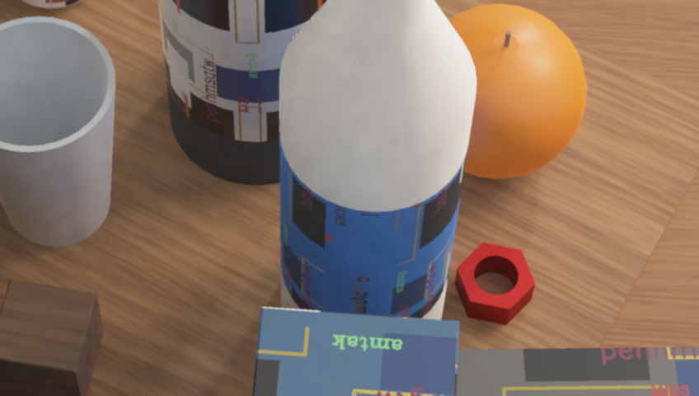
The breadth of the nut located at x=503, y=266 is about 4 centimetres.
